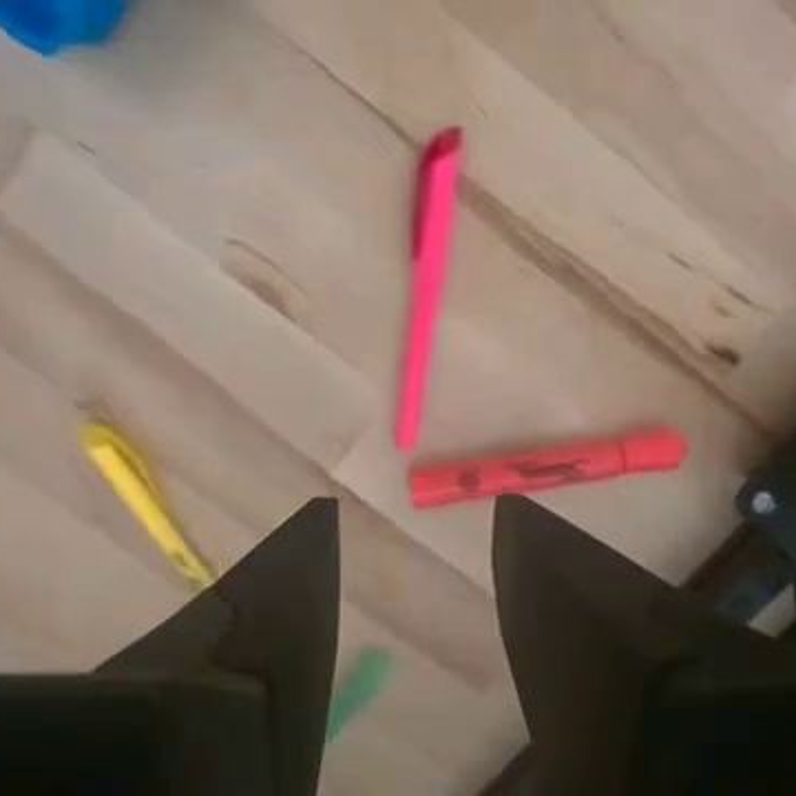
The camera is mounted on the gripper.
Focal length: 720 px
If a sideways scanning beam hits the yellow marker near [142, 498] after the red marker near [549, 467], is it travelling toward the right or left?
a. right
b. left
b
Suppose the image is mirrored so that its left and right trade places. Is the yellow marker near [142, 498] then on the left or right side?
a. left
b. right
b
Which way, left or right, should the red marker near [549, 467] be pushed, as seen from the camera, to bring it to the middle of the picture?
a. right
b. left
b
